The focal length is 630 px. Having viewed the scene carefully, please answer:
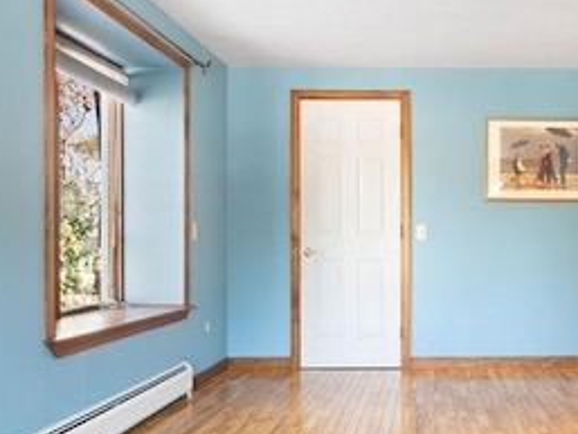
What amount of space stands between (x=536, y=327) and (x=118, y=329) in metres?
2.91

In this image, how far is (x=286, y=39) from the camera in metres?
4.37

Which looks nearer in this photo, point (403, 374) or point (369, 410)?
point (369, 410)

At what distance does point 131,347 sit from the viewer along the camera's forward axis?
3.59 m

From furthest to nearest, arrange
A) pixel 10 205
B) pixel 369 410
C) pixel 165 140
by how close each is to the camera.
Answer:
pixel 165 140, pixel 369 410, pixel 10 205

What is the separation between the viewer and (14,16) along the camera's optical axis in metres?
2.80

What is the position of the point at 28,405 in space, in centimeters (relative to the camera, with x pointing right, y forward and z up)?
(-96, 274, -74)

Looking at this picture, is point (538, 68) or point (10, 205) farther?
point (538, 68)

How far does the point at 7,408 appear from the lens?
103 inches

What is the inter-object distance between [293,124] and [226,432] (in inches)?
98.0

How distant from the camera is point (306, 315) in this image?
16.3 feet

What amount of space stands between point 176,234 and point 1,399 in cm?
189

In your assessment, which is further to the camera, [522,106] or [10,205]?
[522,106]

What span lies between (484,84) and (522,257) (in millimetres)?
1358

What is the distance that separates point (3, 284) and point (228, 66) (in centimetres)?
291

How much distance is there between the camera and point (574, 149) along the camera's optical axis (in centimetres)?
452

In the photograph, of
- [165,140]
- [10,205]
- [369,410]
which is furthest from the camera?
[165,140]

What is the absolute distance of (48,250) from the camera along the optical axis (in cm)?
292

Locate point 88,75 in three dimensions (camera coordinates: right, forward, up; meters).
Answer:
(-1.00, 3.84, 0.74)

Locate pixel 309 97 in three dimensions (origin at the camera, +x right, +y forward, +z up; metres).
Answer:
(0.20, 5.03, 0.90)

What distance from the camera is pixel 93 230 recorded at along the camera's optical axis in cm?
432

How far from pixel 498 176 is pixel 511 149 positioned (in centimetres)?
23

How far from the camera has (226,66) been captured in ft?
16.8
